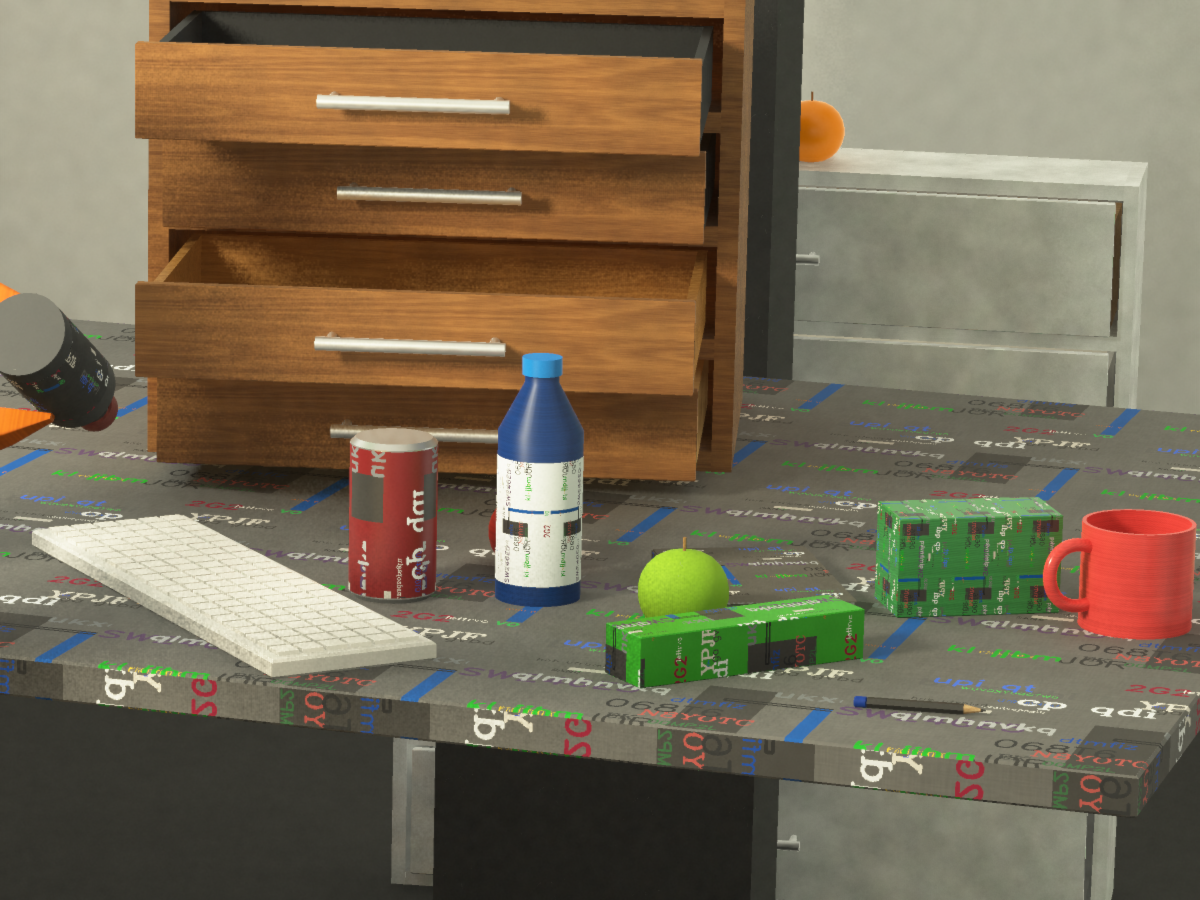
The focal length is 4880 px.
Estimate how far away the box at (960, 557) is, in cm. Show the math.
True span ≈ 12.9 cm
Edges: (876, 559), (1048, 555)
Span in pixels = √((1048 − 876)² + (559 − 555)²) = 172 px
Distance from the camera = focal length × true span / span in pixels = 4880 × 12.9 / 172 = 366.0 cm
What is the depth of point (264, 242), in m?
4.169
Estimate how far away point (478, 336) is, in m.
3.861
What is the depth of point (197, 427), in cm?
401.4
